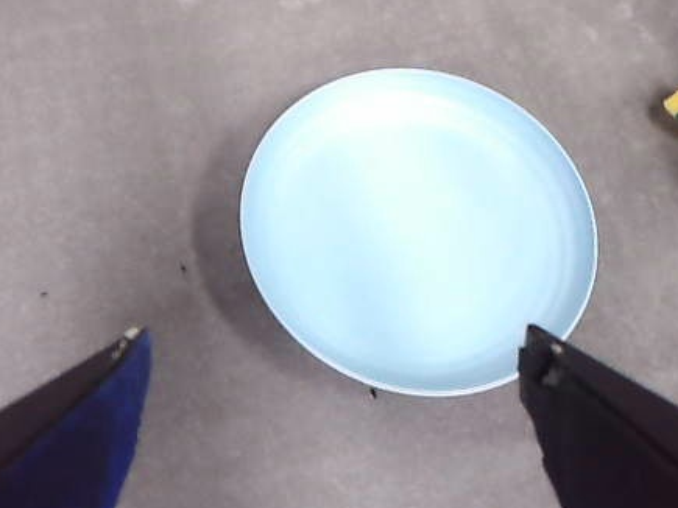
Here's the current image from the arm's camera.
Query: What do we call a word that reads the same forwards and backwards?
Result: A word that reads the same in both directions is called a palindrome.
Query: Depth estimate for the point at (324, 451), please. Answer in cm.
Result: 36.7 centimeters
Query: What is the distance between the camera and the plate near (418, 231), in cm?
Result: 41.6 centimeters
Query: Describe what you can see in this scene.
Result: An empty, light blue round plate sits on a greyish surface with a few small dark specks. Two dark gripper fingers reach in from the lower corners. A bit of something yellow shows at the right edge.
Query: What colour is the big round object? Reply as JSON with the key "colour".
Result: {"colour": "light blue"}
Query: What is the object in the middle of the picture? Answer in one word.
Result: Plate
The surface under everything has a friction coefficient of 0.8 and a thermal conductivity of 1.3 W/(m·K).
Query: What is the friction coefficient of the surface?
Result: It is 0.8.
